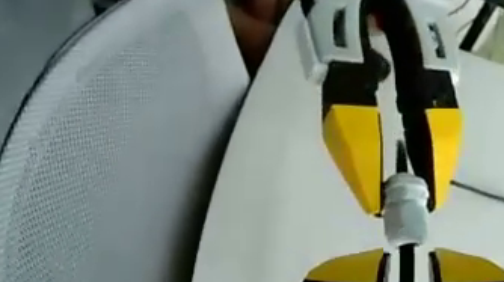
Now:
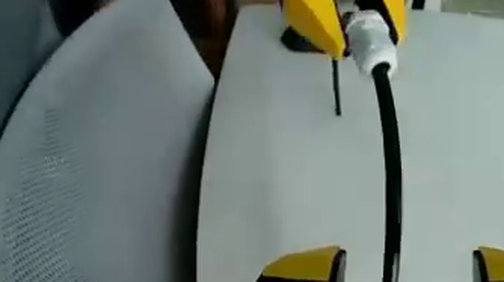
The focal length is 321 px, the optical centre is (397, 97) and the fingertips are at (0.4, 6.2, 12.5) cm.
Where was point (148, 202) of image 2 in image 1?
[159, 197]
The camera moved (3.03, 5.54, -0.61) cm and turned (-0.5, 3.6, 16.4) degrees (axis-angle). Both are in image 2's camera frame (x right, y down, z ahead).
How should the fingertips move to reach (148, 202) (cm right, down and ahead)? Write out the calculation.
Match in image 1: (159, 197)
Lens distortion: too large to triangulate
Depth by eye: about 21.4 cm
Right of the camera: about -22.6 cm
Down from the camera: about 9.5 cm
From the fingertips = (right, down, depth) - fingertips = (-22.6, 9.5, 21.4) - (0.4, 6.2, 12.5) = (-23.0, 3.3, 8.9) cm
If I closed now, would that point be between the fingertips? no
